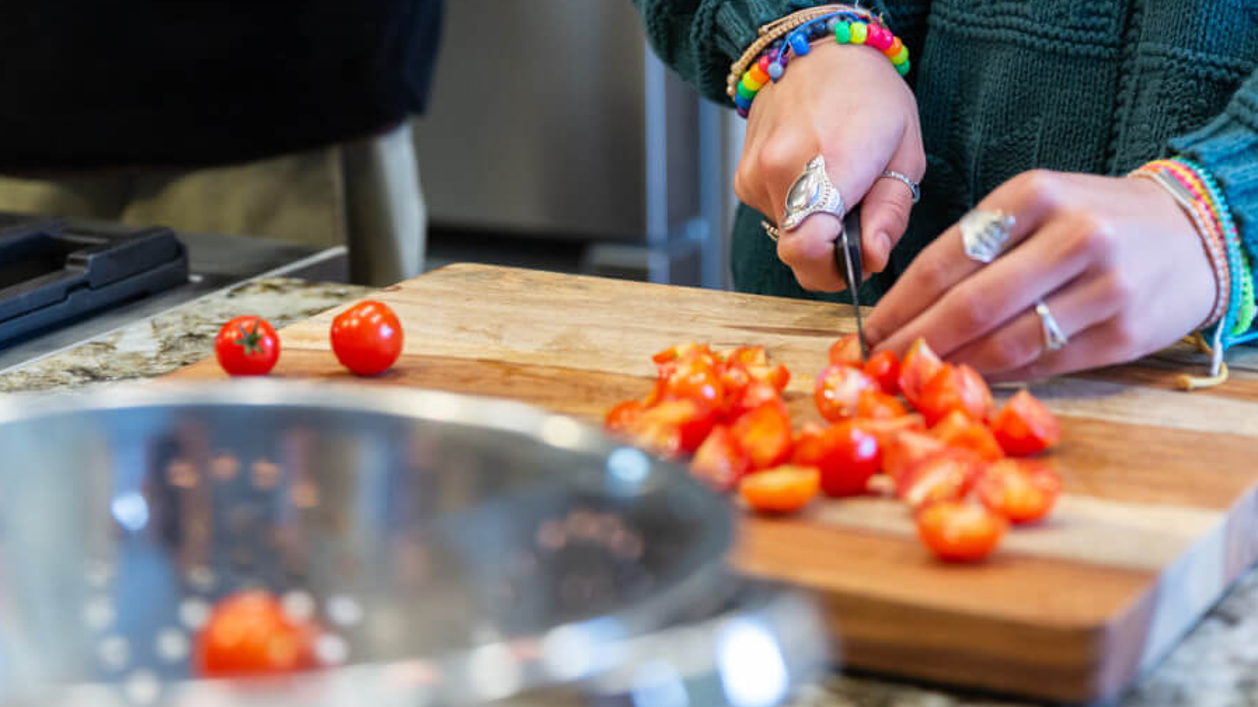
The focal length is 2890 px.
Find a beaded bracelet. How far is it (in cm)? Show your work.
Pixel: (1236, 260)
Endpoints: (1189, 163), (1226, 378)
Size in pixels = √((1226 − 1189)² + (378 − 163)²) = 218 px
Actual size ≈ 7.4 cm
Depth = focal length × actual size / size in pixels = 2890 × 7.4 / 218 = 98.1 cm
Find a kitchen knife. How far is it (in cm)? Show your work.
Pixel: (853, 271)
Endpoints: (853, 206), (861, 358)
Size in pixels = √((861 − 853)² + (358 − 206)²) = 152 px
Actual size ≈ 5.5 cm
Depth = focal length × actual size / size in pixels = 2890 × 5.5 / 152 = 104.6 cm
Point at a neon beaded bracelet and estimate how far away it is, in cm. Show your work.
Pixel: (814, 34)
Endpoints: (731, 93), (891, 31)
Size in pixels = √((891 − 731)² + (93 − 31)²) = 172 px
Actual size ≈ 6.5 cm
Depth = focal length × actual size / size in pixels = 2890 × 6.5 / 172 = 109.2 cm
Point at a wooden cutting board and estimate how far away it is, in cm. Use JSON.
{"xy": [868, 550], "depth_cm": 85.0}
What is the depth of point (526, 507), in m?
0.726
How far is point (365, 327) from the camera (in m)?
1.021
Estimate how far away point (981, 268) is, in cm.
97.5
